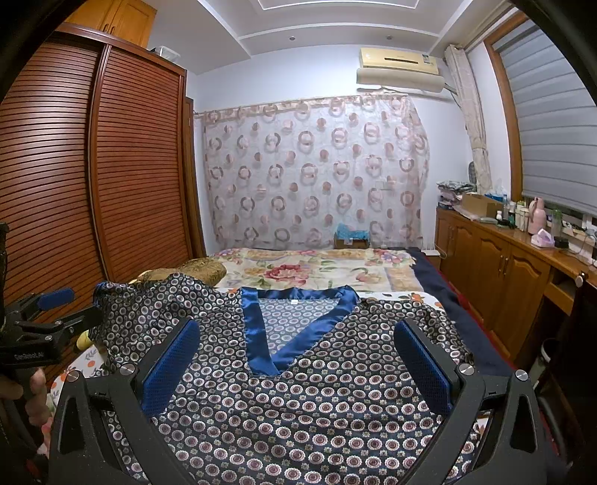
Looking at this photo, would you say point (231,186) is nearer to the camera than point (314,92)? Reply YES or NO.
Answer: NO.
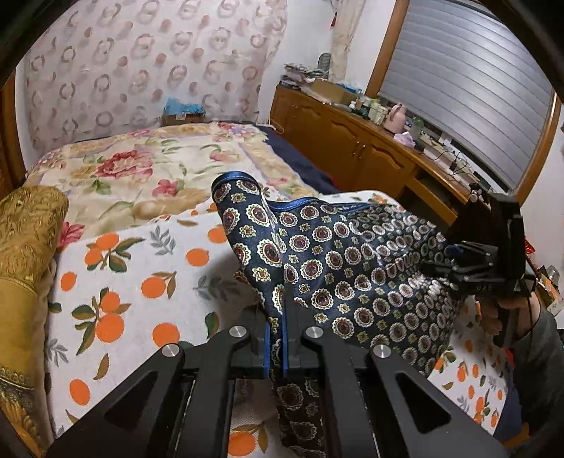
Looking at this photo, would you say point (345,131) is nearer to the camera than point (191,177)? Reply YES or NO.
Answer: NO.
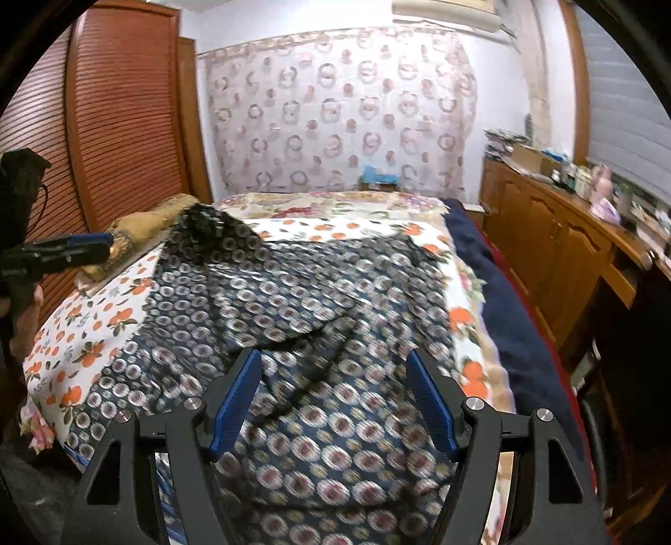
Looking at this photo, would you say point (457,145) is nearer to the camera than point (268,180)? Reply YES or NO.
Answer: YES.
